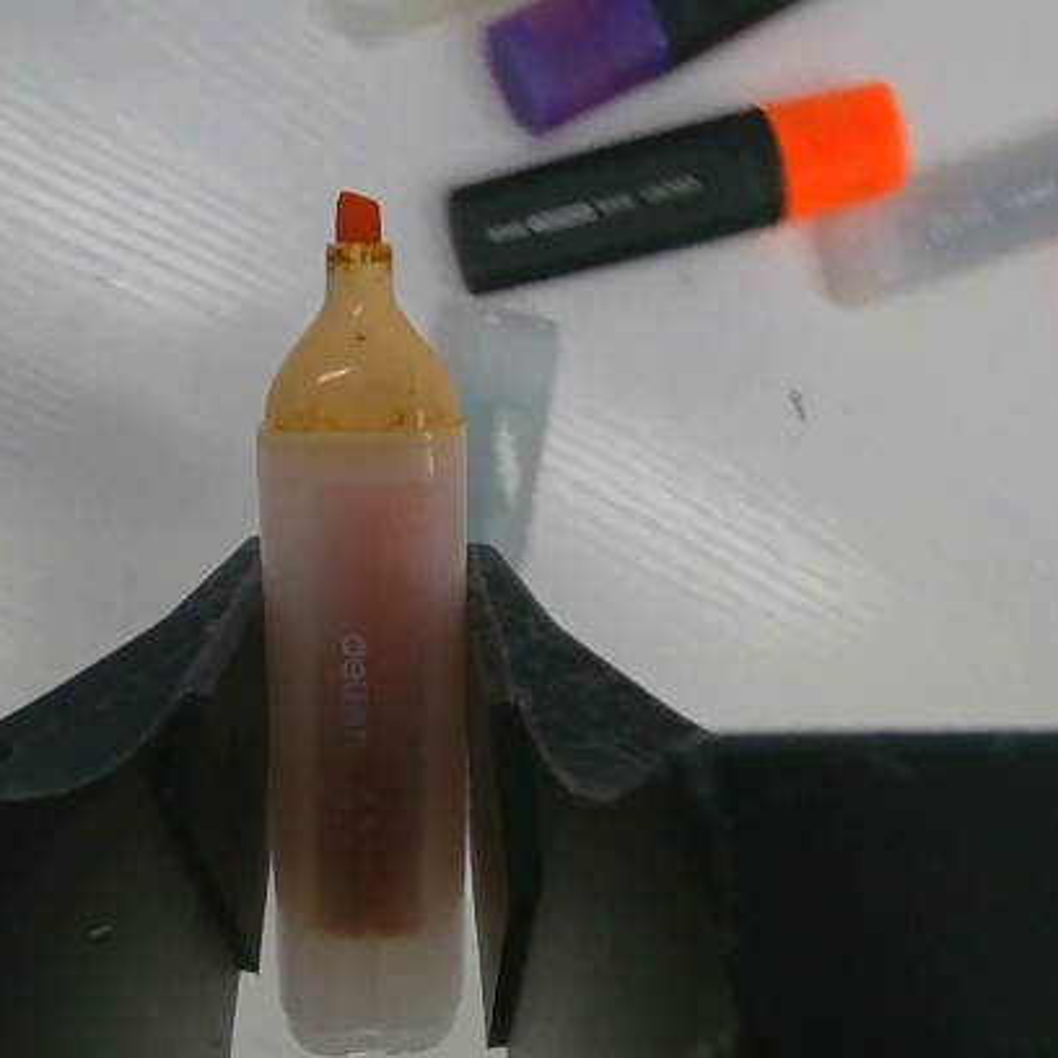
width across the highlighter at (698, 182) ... 24mm.
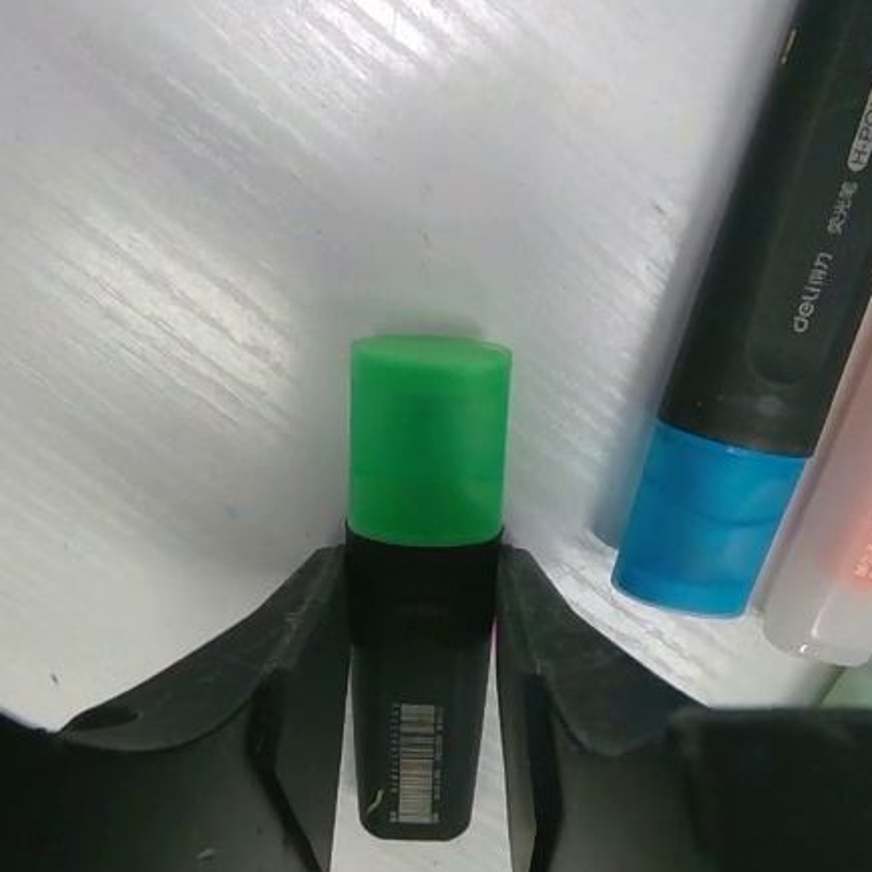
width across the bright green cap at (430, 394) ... 25mm.
